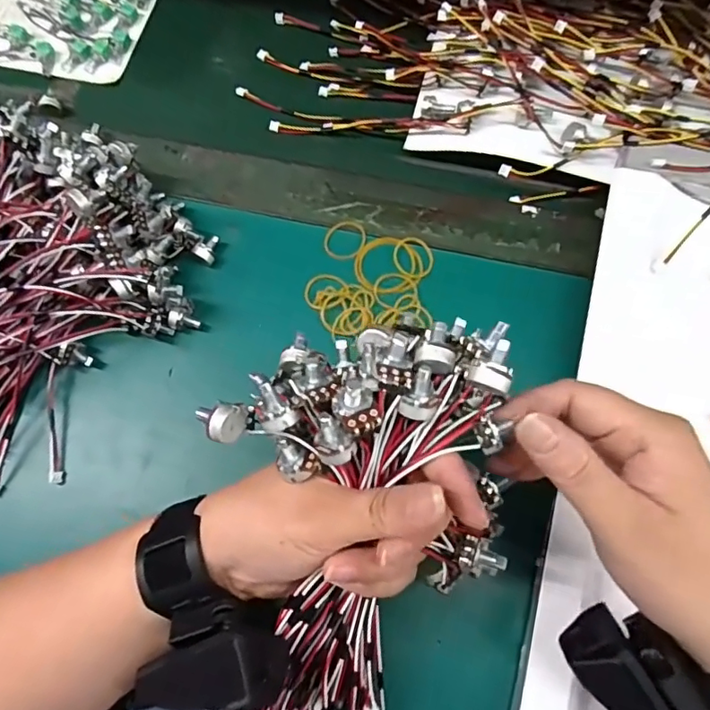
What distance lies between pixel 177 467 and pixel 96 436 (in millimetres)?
58

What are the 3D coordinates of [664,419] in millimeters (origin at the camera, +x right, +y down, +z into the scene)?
(126, 26, 214)

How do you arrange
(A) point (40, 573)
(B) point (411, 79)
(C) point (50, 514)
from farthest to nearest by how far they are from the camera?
(B) point (411, 79)
(C) point (50, 514)
(A) point (40, 573)

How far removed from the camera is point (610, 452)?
0.226 meters

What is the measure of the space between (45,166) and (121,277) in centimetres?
8.0

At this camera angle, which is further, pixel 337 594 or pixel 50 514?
pixel 50 514

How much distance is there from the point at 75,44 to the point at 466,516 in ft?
1.584

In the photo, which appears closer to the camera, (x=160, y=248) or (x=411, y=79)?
(x=160, y=248)

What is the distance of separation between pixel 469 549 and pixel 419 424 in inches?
2.66

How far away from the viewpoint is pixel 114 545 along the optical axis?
25.8 centimetres

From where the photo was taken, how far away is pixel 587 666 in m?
0.227

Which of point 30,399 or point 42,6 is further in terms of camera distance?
point 42,6

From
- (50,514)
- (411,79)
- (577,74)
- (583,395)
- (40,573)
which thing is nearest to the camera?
(583,395)

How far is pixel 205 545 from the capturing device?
0.235 m

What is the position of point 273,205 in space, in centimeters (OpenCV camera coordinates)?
(-6.0, -11.0, 39.1)

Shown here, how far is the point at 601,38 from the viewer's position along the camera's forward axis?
0.389 m

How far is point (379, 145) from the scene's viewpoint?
410 mm

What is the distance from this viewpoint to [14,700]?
236 millimetres

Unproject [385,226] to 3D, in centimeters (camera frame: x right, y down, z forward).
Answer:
(2.2, -9.3, 38.3)

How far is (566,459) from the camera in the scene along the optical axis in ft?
0.669

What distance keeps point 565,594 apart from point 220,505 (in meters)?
0.190

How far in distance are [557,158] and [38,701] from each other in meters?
0.436

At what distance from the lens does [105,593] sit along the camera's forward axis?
9.67 inches
